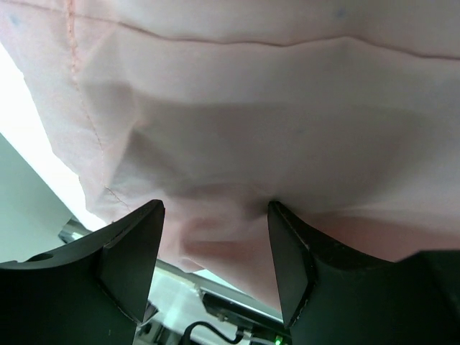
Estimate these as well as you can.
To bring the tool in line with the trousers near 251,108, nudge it right.
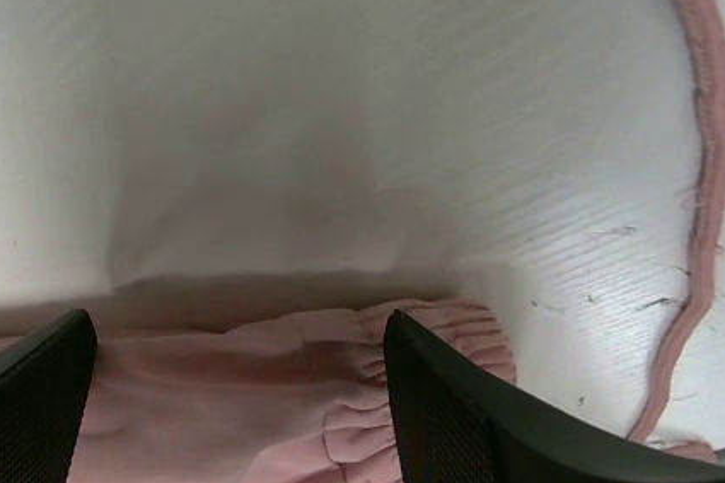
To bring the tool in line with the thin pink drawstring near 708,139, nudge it right.
